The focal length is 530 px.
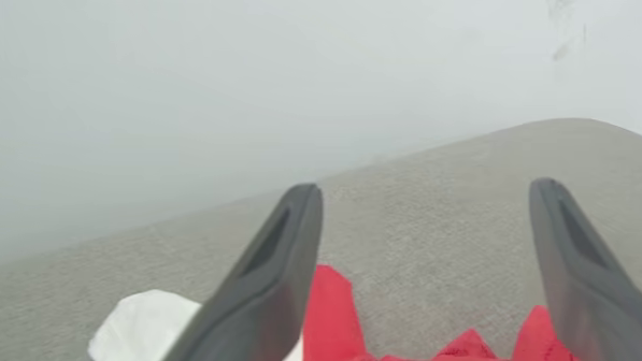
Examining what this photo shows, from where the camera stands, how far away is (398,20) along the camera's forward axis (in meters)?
0.604

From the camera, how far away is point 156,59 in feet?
1.711

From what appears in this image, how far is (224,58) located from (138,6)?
85mm

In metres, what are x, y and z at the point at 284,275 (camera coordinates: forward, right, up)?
(0.085, -0.005, -0.014)

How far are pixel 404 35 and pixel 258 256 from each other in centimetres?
56.7

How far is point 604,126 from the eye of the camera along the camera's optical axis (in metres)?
0.534

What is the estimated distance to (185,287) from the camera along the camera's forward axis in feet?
1.099

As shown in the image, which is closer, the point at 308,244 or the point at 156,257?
the point at 308,244

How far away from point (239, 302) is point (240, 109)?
507 mm

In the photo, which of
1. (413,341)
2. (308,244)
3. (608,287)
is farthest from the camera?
(413,341)

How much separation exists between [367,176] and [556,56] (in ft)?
1.522

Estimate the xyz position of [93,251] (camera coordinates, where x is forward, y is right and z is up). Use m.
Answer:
(0.383, -0.143, -0.045)

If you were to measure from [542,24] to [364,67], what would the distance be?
292 millimetres

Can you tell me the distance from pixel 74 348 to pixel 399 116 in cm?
45.6

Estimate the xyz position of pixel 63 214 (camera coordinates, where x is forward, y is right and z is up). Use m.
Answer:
(0.549, -0.230, -0.030)

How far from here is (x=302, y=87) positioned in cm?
59.2

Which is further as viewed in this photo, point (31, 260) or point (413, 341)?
point (31, 260)

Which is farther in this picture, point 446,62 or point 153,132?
point 446,62

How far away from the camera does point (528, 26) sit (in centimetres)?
69.1

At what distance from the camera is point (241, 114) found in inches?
22.66

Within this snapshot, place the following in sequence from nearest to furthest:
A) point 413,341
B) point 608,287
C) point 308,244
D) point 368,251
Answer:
point 608,287 → point 308,244 → point 413,341 → point 368,251

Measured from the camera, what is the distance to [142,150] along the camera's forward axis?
552 millimetres

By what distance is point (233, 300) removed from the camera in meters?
0.080
